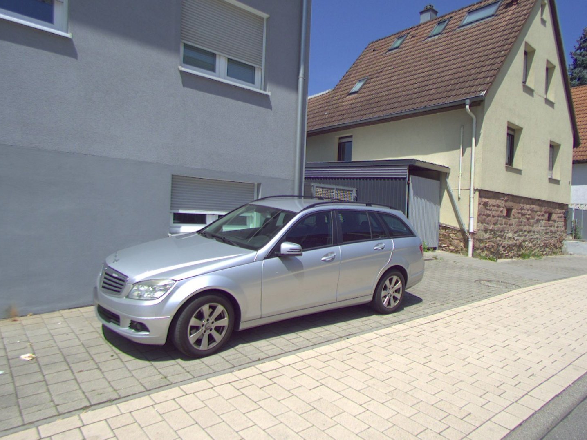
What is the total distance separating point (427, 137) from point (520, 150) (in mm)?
3316

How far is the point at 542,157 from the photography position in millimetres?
14643

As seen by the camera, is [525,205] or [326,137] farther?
[326,137]

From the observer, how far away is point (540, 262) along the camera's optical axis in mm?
12399

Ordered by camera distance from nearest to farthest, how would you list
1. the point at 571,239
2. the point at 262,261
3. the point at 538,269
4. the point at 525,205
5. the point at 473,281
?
the point at 262,261
the point at 473,281
the point at 538,269
the point at 525,205
the point at 571,239

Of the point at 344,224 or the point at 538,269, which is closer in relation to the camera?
the point at 344,224

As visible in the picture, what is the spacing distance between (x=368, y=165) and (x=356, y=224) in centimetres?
713

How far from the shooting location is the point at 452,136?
41.2 ft

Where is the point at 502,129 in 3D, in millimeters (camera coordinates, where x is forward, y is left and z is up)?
(12527, -6441, 2676)

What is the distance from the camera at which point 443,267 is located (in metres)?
9.14

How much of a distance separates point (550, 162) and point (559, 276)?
24.8 ft

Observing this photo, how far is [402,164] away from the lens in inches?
458

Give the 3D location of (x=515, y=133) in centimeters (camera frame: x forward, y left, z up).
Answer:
(1379, -754, 283)

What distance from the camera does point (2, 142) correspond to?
451 cm

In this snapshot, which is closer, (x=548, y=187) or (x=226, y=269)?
(x=226, y=269)

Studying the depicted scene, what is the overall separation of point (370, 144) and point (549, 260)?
7046 mm

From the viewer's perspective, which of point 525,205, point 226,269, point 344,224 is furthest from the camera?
point 525,205

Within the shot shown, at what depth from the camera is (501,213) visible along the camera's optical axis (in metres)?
12.7

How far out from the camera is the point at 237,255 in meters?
4.04

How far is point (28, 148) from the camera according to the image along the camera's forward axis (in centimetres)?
467

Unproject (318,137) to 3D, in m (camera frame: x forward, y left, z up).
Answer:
(17.20, -1.07, 3.38)

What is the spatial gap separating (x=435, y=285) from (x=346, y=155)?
31.8 ft

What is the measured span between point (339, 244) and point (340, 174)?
8.84 metres
